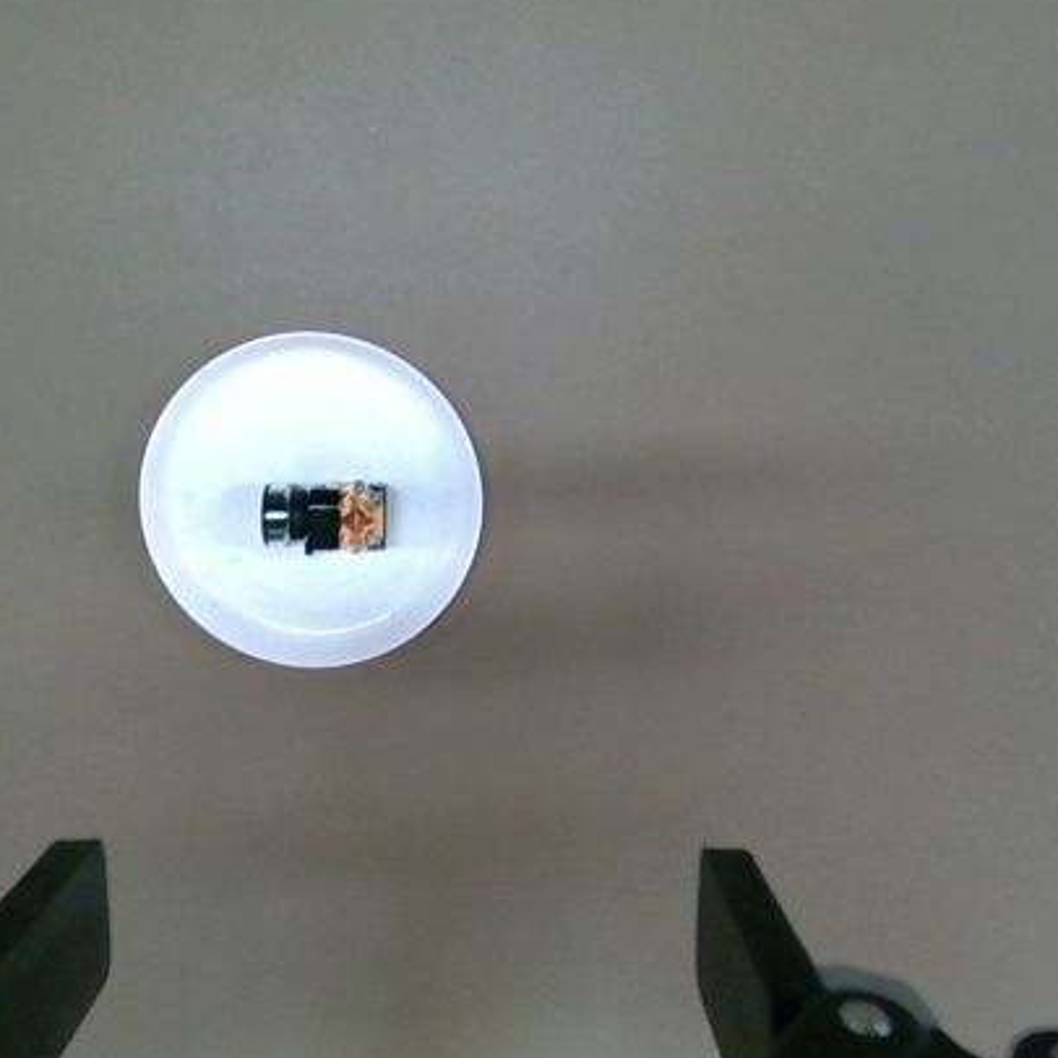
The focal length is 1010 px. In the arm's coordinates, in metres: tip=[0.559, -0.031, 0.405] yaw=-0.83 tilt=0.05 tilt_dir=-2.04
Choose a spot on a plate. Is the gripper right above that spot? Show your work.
Plate: at (225, 556)
Spot straight below the gripper: (437, 497)
Error right in the picture ≈ -0.118 m
Error up in the picture ≈ -0.031 m
Picture right, in the arm's axes = (cos(yaw), sin(yaw)) = (cos(-0.83), sin(-0.83)) = (0.675, -0.738)
Picture up, in the arm's axes = (-sin(yaw), cos(yaw)) = (0.738, 0.675)
Move = error right · picture right + error up · picture up = -0.118 · (0.675, -0.738) + (-0.031) · (0.738, 0.675) = (-0.103, 0.066) m
New position = tip + move = (0.559, -0.031) + (-0.103, 0.066) = (0.456, 0.035) m
Length of the move = √((-0.103)² + 0.066²) = 0.122 m
Lined up (within 0.02 m)? 0.122 ≥ 0.02, so no
